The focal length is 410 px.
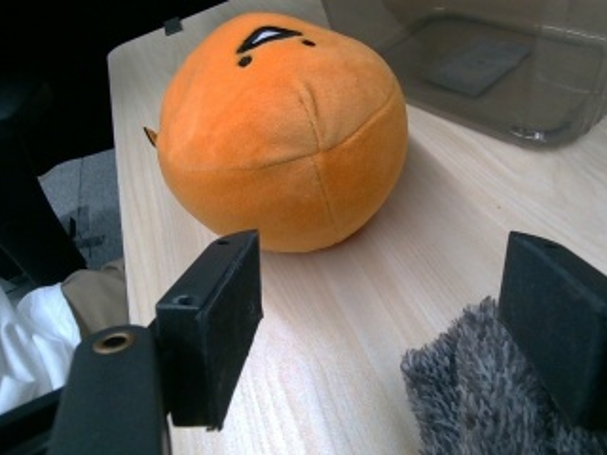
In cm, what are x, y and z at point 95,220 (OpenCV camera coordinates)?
(-71.9, -2.3, 150.3)

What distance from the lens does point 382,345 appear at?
0.18 metres

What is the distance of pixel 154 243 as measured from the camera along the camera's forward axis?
0.27 meters

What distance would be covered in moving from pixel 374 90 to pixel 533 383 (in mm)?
120

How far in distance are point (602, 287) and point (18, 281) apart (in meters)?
1.62

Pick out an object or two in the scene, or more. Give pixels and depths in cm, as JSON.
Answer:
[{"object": "plush", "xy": [281, 133], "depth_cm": 15.3}, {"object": "grey fuzzy cloth", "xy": [469, 402], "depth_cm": 11.3}]

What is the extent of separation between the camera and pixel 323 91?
0.507 feet

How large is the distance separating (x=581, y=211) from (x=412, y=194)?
0.287 ft

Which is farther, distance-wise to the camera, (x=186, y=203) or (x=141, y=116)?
(x=141, y=116)

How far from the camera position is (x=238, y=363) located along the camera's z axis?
0.09 m

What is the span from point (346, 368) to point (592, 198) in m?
0.15

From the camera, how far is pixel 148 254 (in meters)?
0.27

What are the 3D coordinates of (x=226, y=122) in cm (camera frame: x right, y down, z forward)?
(-2.8, -4.0, 15.8)

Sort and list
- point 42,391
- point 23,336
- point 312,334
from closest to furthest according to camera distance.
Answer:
point 312,334
point 42,391
point 23,336

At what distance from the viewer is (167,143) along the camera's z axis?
184mm

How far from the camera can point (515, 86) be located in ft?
0.70

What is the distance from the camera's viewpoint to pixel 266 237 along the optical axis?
18.4 centimetres

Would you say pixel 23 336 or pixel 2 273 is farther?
pixel 2 273
